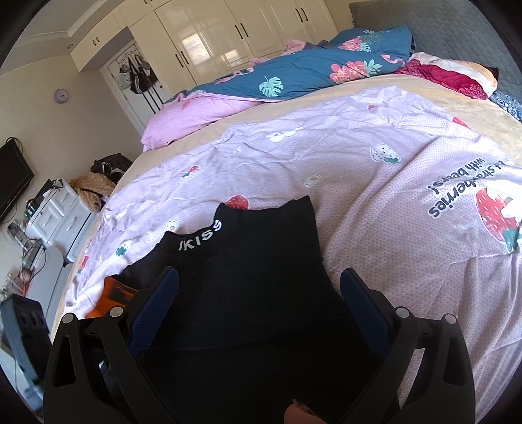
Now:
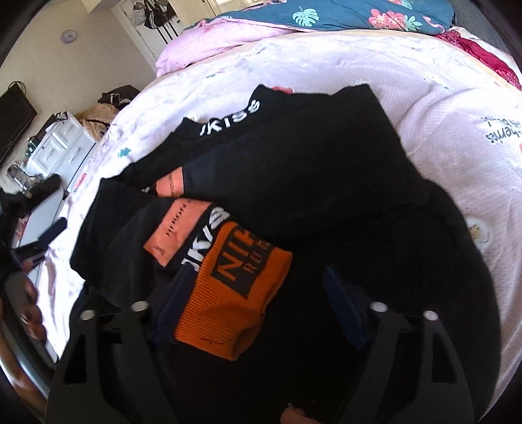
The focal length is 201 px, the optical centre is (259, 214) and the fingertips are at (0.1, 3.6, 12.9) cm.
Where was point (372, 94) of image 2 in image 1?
[311, 206]
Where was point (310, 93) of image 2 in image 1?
[262, 209]
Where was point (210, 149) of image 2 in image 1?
[187, 268]
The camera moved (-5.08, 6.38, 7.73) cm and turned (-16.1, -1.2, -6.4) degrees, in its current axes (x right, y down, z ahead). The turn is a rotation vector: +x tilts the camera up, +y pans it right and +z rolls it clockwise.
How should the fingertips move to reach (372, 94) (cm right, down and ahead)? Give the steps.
Match in image 1: (311, 206)
Lens distortion: too large to triangulate
Estimated depth ≈ 17.1 cm
Right of the camera ≈ 12.9 cm
Down from the camera ≈ -13.6 cm
Offset = (right, down, depth) − fingertips = (12.9, -13.6, 17.1) − (0.1, 3.6, 12.9) = (12.8, -17.2, 4.2) cm
Between the fingers? no
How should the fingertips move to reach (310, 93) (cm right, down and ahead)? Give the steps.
Match in image 1: (262, 209)
Lens distortion: too large to triangulate
Estimated depth ≈ 21.9 cm
Right of the camera ≈ 6.6 cm
Down from the camera ≈ -15.5 cm
Offset = (right, down, depth) − fingertips = (6.6, -15.5, 21.9) − (0.1, 3.6, 12.9) = (6.5, -19.1, 9.0) cm
Between the fingers? no
